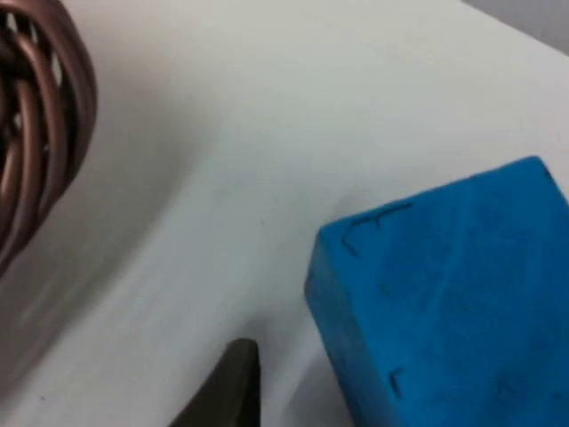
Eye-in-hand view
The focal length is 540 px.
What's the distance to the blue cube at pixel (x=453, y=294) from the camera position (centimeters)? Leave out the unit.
10.2
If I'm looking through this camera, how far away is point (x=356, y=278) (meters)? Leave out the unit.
0.103
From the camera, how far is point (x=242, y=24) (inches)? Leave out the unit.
7.5
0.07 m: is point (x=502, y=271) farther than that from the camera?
Yep
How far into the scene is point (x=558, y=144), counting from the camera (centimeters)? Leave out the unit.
17.5
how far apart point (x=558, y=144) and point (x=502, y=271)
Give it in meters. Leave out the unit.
0.092
